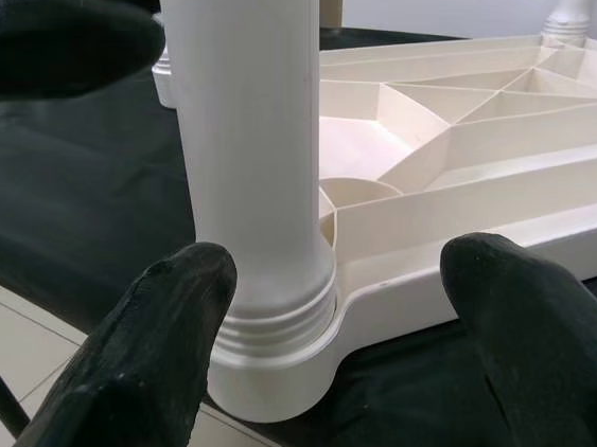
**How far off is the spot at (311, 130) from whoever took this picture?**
About 11.8 cm from the camera.

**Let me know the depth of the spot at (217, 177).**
The camera is 11.7 cm from the spot at (217, 177).

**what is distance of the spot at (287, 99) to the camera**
Approximately 10.8 cm.

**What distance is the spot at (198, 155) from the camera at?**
Approximately 11.7 cm.

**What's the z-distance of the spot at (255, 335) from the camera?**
Its depth is about 14.1 cm.

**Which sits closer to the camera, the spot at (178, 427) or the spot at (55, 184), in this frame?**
It looks like the spot at (178, 427) is nearer.

